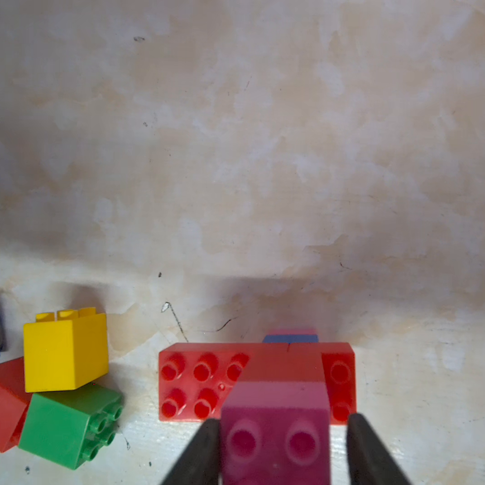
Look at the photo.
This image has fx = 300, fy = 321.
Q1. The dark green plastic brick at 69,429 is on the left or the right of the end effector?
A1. left

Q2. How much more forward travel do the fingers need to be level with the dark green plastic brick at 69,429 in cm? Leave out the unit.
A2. 6

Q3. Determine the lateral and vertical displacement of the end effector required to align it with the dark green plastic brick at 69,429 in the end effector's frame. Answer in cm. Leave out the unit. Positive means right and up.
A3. (-13, -7)

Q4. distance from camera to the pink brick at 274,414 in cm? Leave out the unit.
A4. 9

